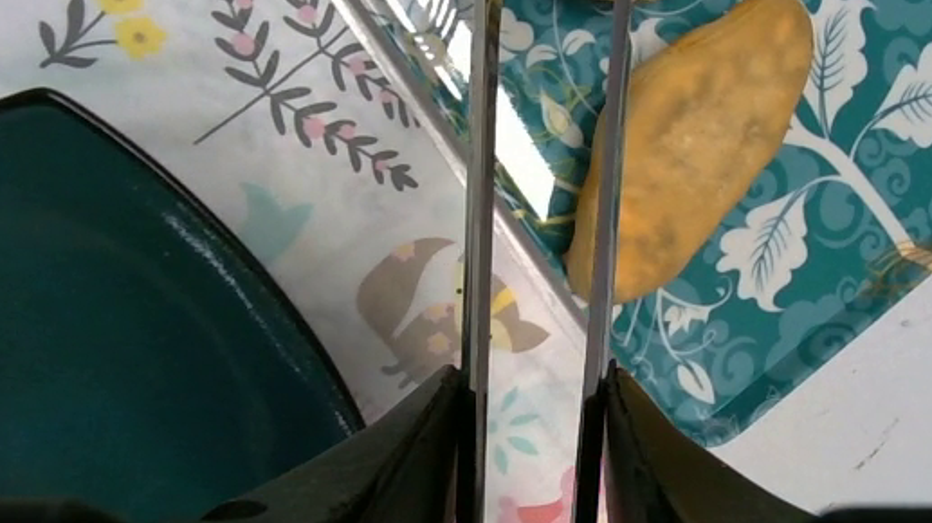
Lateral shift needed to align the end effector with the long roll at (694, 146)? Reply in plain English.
Should be 5.2 centimeters right.

